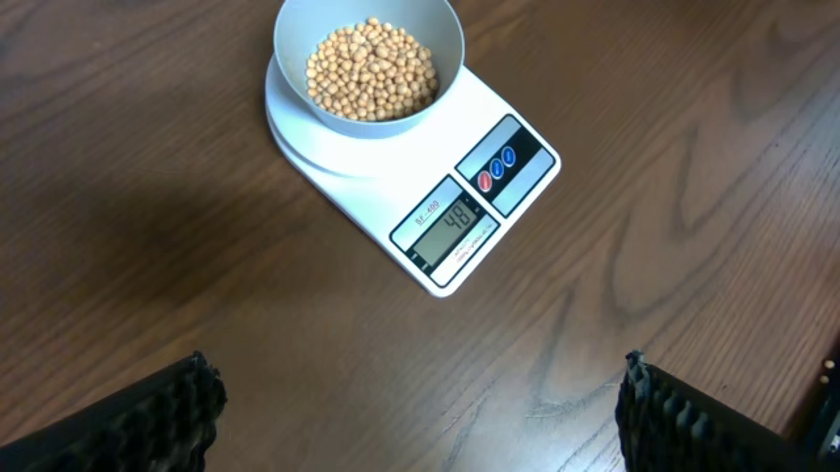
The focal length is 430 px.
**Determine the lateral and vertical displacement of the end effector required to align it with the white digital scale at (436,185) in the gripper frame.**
1.1 cm right, 3.4 cm down.

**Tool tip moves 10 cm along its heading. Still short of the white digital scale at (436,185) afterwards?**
Yes.

